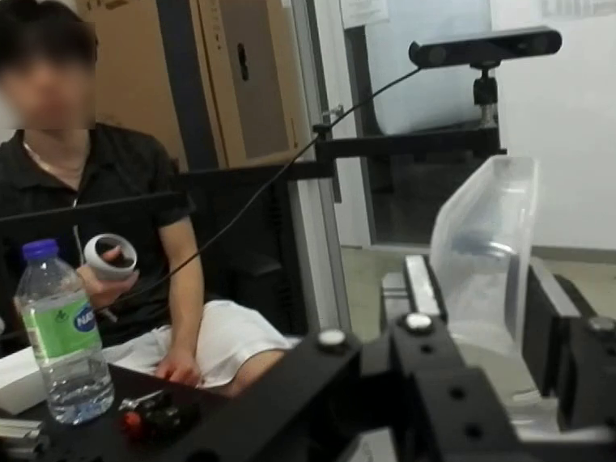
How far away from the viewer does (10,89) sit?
5.052 ft

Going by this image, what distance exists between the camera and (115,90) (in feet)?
9.158

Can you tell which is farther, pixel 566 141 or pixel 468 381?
pixel 566 141

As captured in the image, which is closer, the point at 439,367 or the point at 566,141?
the point at 439,367

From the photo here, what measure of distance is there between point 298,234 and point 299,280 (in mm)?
196

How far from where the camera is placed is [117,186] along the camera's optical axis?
170.8cm

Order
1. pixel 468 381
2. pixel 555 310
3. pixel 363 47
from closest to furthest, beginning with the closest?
pixel 468 381 < pixel 555 310 < pixel 363 47

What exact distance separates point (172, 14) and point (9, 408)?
2023 millimetres

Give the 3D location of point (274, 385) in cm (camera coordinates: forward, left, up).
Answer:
(10.6, 0.6, -2.8)

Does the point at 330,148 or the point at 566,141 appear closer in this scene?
the point at 330,148

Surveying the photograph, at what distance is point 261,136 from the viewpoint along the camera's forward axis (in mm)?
2629

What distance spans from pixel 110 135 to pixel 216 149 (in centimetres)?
73.6

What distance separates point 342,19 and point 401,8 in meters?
0.400

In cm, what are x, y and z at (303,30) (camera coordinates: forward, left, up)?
(283.6, 1.9, 95.3)

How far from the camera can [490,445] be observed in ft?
0.275

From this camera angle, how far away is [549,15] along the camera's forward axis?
2957mm

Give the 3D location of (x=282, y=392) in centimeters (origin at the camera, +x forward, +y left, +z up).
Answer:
(10.4, 0.4, -2.8)

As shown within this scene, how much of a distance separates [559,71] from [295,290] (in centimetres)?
187.7

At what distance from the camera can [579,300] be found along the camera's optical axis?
0.139 m

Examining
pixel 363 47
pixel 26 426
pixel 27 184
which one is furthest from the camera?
pixel 363 47

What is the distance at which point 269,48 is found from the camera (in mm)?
2686

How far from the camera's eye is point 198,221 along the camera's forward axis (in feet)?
7.353
